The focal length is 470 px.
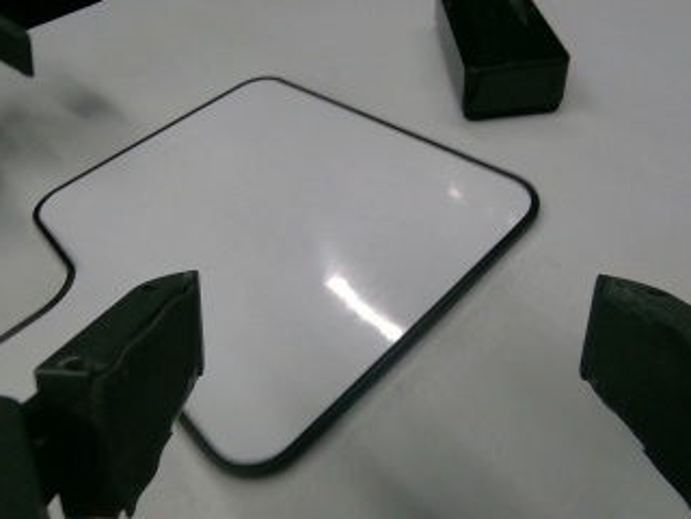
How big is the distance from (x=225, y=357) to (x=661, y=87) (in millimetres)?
245

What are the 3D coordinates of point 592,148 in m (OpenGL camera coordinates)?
(0.112, 0.050, -0.212)

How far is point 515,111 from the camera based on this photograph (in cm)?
23.5

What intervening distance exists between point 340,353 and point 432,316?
34 mm

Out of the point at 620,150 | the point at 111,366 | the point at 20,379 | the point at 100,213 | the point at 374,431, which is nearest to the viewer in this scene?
the point at 111,366

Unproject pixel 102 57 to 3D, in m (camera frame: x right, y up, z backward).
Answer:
(-0.199, 0.165, -0.381)

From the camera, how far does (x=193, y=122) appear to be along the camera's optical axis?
27.8cm

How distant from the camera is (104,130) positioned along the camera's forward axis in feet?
0.973

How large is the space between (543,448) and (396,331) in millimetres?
56

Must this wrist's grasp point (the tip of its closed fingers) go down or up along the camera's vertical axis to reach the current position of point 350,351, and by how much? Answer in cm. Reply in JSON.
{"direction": "down", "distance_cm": 2.4}

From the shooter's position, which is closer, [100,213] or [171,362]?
[171,362]

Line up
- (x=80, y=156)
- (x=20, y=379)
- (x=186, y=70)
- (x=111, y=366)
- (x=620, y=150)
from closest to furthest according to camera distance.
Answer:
(x=111, y=366) → (x=20, y=379) → (x=620, y=150) → (x=80, y=156) → (x=186, y=70)

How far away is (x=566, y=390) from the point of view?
0.141m

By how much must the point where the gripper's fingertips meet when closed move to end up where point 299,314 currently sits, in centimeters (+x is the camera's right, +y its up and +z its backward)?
(-2.6, -1.4, -6.0)

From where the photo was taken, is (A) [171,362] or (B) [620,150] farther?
(B) [620,150]

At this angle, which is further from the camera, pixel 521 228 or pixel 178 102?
pixel 178 102

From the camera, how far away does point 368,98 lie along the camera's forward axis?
0.884ft

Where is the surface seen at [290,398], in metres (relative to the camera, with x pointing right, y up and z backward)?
(-0.018, -0.045, -0.150)

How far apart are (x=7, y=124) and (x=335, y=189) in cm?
26.5

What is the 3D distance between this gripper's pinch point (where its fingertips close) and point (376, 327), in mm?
54

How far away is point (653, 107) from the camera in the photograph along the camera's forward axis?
0.225 meters

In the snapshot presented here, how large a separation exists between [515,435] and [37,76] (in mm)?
434

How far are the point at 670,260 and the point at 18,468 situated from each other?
0.631ft

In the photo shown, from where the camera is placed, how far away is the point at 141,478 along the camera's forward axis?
69 mm

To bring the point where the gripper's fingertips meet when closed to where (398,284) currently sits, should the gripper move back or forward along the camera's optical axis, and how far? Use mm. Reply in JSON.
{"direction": "forward", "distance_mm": 62}

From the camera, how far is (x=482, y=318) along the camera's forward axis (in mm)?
162

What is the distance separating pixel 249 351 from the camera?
16.5cm
